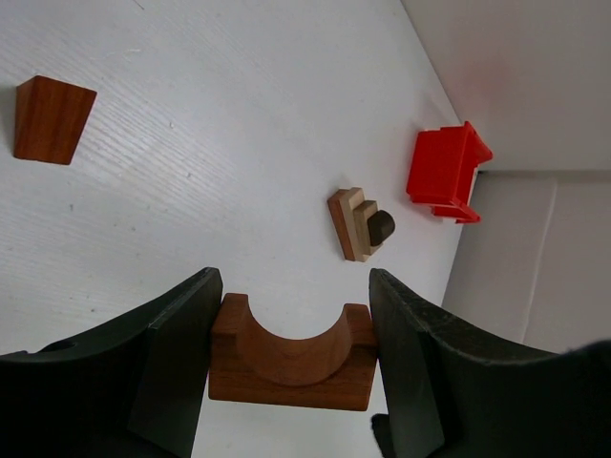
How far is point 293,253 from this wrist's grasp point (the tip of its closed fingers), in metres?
0.254

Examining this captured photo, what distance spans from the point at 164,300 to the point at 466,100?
670mm

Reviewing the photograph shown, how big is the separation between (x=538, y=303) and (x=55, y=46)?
80.0 cm

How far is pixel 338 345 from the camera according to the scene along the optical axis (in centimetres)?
13.9

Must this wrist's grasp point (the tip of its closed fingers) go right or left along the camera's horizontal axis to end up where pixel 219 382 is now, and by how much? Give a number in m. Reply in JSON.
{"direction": "left", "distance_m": 0.026}

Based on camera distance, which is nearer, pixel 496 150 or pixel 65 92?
pixel 65 92

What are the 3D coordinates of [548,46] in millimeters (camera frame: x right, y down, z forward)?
(318, -249, 489)

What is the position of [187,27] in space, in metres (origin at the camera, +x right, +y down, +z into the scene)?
(-0.092, -0.158, 0.282)

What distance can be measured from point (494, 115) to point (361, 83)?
33.5 centimetres

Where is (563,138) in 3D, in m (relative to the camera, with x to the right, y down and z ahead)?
(0.449, -0.168, 0.649)

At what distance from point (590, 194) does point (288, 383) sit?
2.692 feet

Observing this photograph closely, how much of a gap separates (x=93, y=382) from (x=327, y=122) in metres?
0.389

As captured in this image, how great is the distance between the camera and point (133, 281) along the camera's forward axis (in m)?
0.276

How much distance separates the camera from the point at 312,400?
5.27 inches

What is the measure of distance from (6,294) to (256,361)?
18.4cm

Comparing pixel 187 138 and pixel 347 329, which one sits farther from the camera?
pixel 187 138

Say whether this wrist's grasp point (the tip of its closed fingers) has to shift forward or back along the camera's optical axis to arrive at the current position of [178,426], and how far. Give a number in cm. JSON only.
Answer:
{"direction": "back", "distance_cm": 4.8}

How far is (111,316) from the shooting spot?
0.879ft

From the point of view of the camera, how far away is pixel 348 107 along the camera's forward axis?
44.2cm

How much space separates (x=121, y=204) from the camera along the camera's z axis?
0.864ft

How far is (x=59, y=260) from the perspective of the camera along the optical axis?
238 mm

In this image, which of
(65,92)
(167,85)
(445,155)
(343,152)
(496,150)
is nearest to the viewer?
(65,92)

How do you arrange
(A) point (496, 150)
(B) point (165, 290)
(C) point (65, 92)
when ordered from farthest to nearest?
(A) point (496, 150) → (B) point (165, 290) → (C) point (65, 92)

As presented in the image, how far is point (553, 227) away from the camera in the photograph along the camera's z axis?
737 millimetres

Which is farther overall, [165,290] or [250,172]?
[250,172]

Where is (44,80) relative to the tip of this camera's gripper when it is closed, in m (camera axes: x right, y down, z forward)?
(-0.129, -0.095, 0.039)

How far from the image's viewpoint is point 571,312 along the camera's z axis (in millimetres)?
670
